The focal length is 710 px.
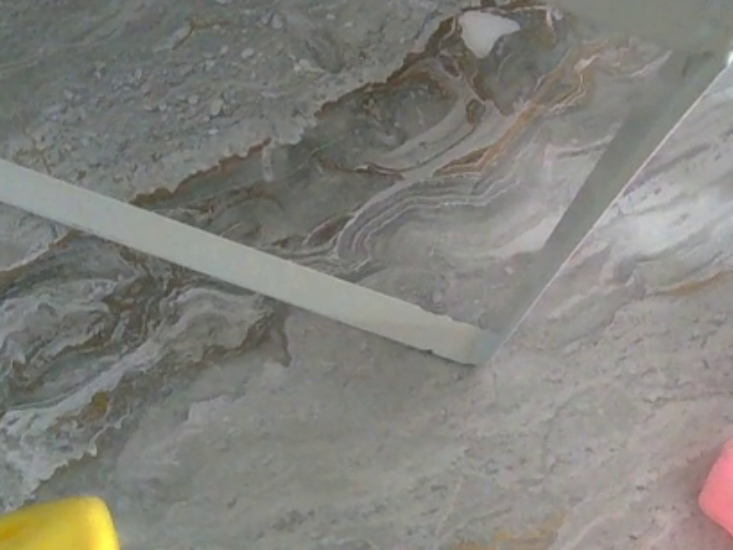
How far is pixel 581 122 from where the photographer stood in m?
0.236

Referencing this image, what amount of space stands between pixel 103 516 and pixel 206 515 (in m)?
0.100

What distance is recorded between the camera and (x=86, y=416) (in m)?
0.198

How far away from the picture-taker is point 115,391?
20.0 cm

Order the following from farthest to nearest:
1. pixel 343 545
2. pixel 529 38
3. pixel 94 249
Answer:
pixel 529 38 → pixel 94 249 → pixel 343 545

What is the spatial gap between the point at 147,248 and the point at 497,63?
0.430 feet

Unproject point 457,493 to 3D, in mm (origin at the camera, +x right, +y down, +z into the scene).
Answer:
(26, 61, 195)

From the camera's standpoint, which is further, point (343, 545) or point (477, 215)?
point (477, 215)

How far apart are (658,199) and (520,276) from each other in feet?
0.187

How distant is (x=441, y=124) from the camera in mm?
232

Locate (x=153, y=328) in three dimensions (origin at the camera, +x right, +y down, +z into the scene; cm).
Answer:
(-6.0, 1.5, 20.7)

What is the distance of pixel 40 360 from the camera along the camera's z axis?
202 millimetres

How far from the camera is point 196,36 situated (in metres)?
0.238

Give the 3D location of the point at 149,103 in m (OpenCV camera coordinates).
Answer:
(-0.068, -0.055, 0.229)

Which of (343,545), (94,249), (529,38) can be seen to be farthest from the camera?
(529,38)

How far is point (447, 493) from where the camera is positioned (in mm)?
195

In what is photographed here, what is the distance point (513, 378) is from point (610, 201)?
0.120m

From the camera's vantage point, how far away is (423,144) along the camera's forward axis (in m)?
0.230

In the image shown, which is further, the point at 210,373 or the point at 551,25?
the point at 551,25

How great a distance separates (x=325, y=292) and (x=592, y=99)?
11.6cm

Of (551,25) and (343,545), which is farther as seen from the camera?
(551,25)

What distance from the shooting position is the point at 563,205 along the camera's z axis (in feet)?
0.740

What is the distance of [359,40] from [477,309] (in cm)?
10.2
